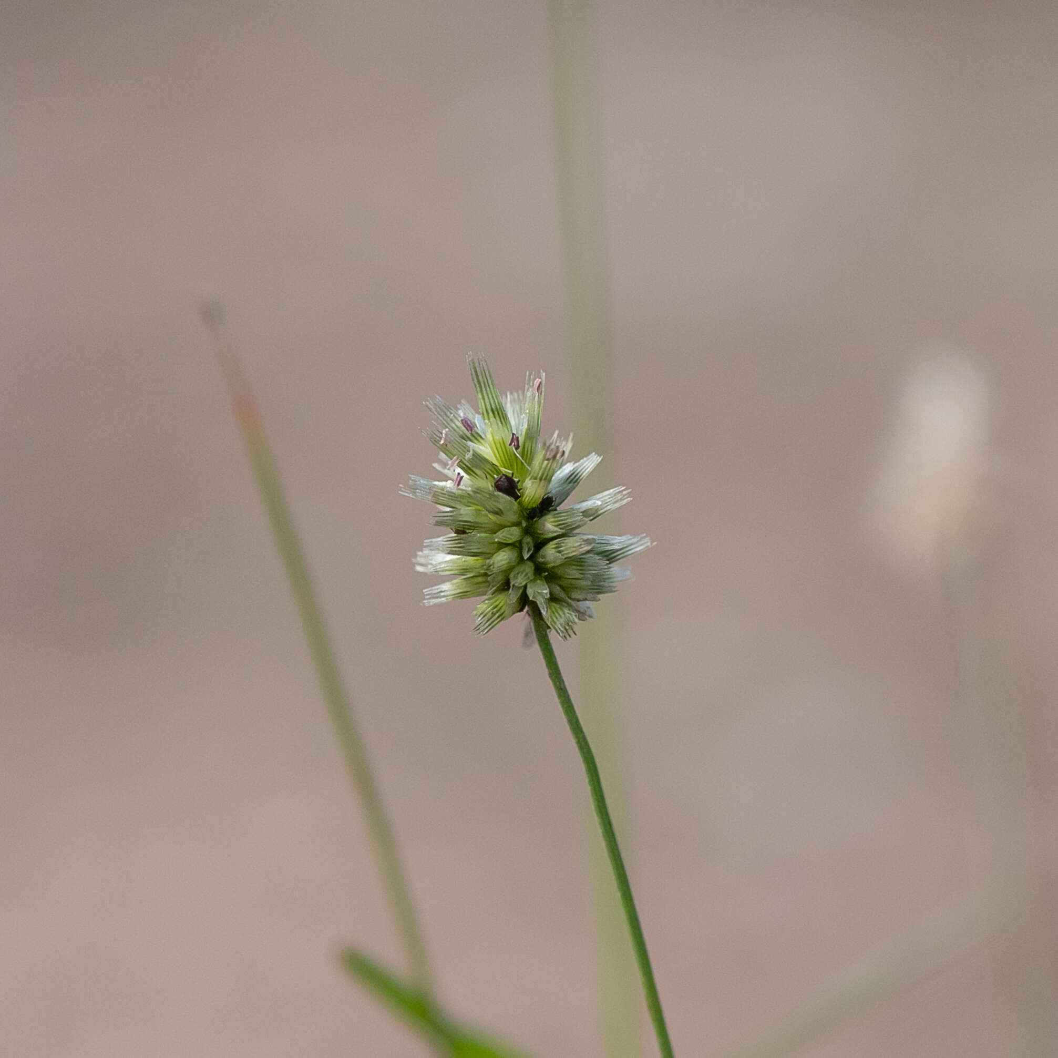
* **camera-to-green stem near 322,653 distance:** 0.08 m
